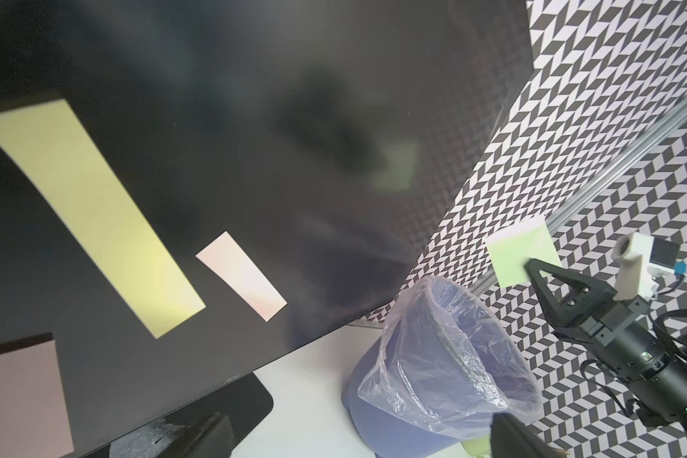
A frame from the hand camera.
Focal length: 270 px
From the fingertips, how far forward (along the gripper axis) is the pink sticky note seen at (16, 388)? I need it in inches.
0.7 in
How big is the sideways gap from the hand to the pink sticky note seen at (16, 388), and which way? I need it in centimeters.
13.6 cm to the left
